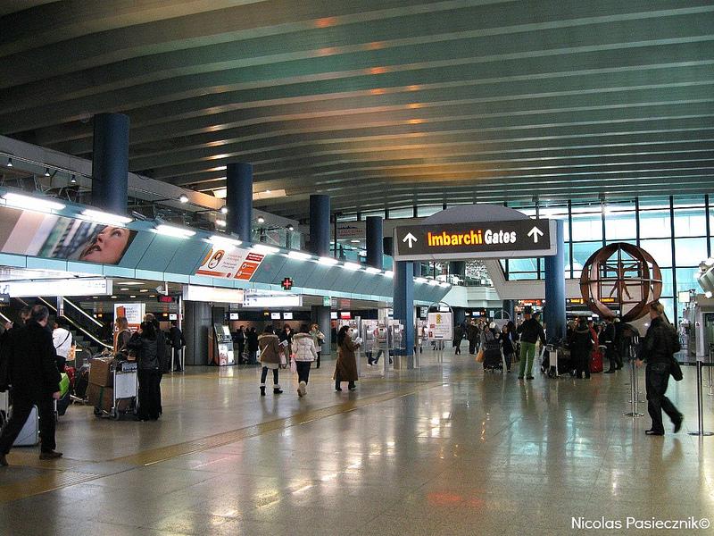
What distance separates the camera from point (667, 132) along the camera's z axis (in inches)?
837

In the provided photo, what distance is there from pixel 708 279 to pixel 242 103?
20.5 meters

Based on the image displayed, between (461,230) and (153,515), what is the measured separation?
45.9 ft

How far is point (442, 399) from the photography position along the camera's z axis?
1401cm

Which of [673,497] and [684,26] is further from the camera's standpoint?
[684,26]

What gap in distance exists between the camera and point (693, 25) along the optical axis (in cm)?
1313

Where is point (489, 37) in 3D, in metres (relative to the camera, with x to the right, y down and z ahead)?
(2.55, -4.44, 13.81)

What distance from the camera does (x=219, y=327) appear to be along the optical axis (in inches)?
1099

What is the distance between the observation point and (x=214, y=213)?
2316 cm

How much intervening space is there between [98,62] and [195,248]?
786cm

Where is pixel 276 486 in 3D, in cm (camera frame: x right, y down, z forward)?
(-73, 198, 651)

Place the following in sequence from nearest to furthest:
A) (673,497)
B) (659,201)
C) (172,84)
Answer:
(673,497)
(172,84)
(659,201)

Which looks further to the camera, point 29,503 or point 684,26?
point 684,26

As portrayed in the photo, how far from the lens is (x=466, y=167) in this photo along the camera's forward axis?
24.8 m

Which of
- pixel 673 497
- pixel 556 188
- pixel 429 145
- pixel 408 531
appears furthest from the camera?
pixel 556 188

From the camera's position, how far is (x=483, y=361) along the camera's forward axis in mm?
21828

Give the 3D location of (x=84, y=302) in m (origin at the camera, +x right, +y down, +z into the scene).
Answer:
(-11.29, 1.42, 29.70)

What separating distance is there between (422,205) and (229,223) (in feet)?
43.4

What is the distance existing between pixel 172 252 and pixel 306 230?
1528cm

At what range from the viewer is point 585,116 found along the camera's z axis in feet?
62.4

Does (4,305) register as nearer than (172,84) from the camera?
No

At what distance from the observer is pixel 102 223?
16.8 metres

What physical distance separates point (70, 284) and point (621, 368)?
671 inches
